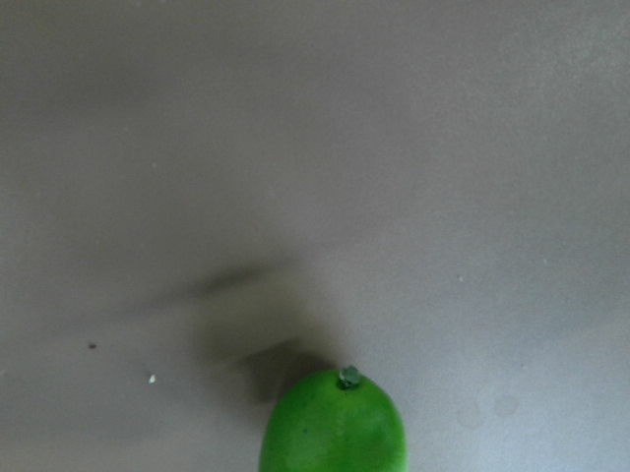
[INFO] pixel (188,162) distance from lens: 0.148 m
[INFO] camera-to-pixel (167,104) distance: 0.141 m
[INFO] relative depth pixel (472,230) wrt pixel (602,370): -0.028 m
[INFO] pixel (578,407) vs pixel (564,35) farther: pixel (578,407)
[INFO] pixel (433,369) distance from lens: 0.185 m
